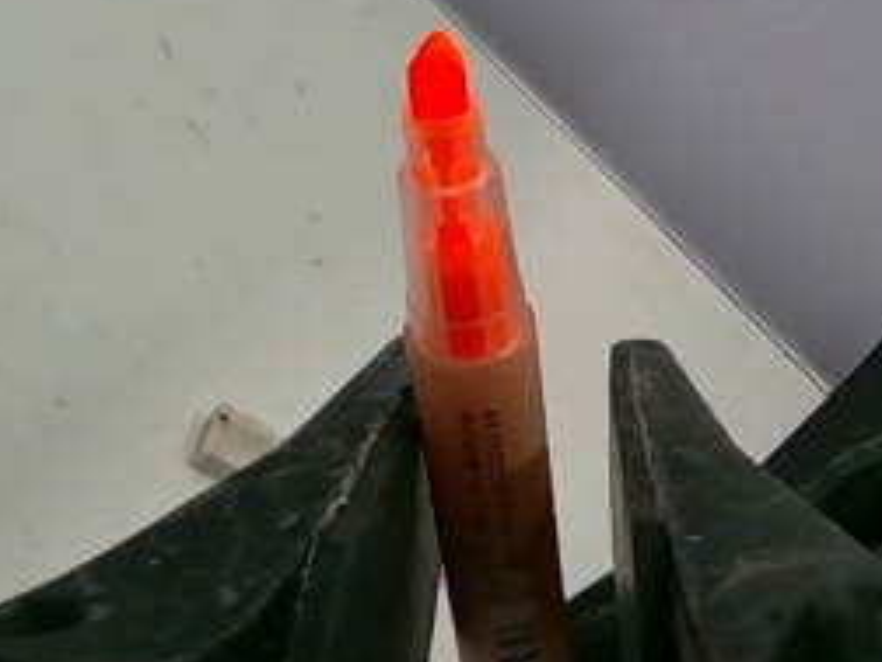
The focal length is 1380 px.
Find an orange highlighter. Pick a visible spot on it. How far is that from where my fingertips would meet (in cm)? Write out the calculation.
Where the fingertips would meet: pixel (526, 367), depth ≈ 14.9 cm
Orange highlighter: pixel (474, 348), depth ≈ 11.3 cm
Ahead = object depth - fingertip depth = 11.3 - 14.9 = -3.6 cm
Right of the fingertips ≈ -0.3 cm
Down from the fingertips ≈ -0.6 cm
Distance = √(ahead² + right² + down²) = √((-3.6)² + (-0.3)² + (-0.6)²) = 3.7 cm
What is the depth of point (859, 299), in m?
0.727
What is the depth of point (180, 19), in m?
0.564
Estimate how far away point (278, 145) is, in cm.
55.5
